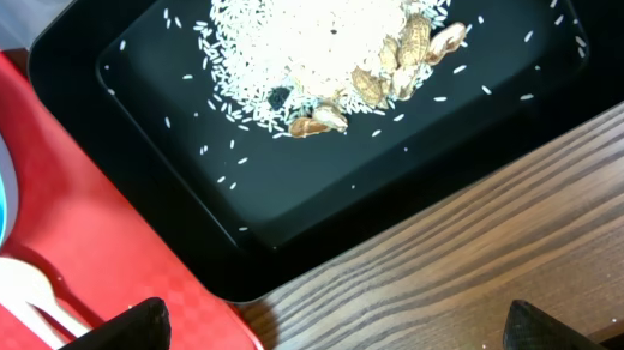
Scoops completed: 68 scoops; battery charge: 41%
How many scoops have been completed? 68 scoops have been completed.
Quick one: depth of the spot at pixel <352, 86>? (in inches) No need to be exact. 9 in
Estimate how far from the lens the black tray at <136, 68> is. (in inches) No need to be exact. 10 in
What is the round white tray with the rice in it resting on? The tray holding the rice is actually black and rectangular, and it rests on a wooden surface and something red.
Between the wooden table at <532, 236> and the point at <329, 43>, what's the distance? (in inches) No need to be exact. 7 in
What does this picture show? It shows a black tray with scattered white rice and peanuts in their shells, set on a wooden surface next to something red with white utensils on it.
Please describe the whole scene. A black tray holds a pile of white rice grains with some peanuts in their shells and a small dark lump. The tray sits partly on a wood-grain surface and partly over something red, where white plastic-looking utensils lie beside the edge of a rounded pale object. Two dark gripper tips show at the bottom of the view.
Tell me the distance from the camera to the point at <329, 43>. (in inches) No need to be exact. 8 in
